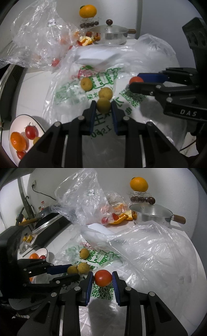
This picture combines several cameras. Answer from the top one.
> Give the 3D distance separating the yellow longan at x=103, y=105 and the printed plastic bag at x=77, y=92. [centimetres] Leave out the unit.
7.4
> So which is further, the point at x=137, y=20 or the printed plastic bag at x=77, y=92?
point at x=137, y=20
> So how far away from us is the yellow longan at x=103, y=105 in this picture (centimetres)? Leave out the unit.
10.8
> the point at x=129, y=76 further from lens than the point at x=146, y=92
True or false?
True.
